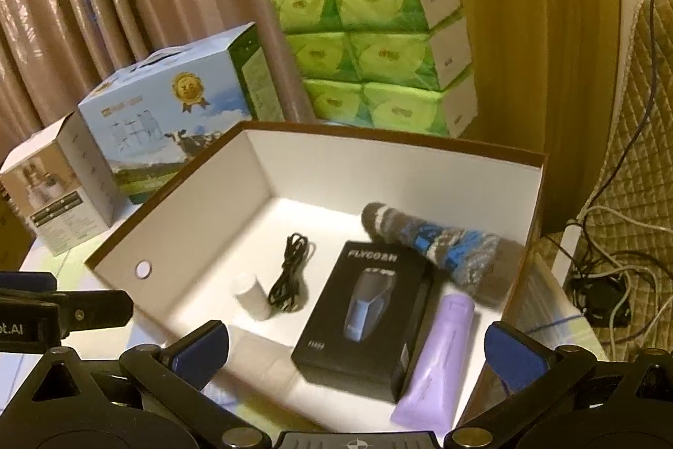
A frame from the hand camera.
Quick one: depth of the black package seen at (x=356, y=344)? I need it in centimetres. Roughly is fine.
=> 28
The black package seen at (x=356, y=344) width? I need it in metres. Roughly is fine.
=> 0.09
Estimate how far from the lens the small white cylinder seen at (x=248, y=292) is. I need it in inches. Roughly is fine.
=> 14
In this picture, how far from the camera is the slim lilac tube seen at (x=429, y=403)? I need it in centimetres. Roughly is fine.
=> 27
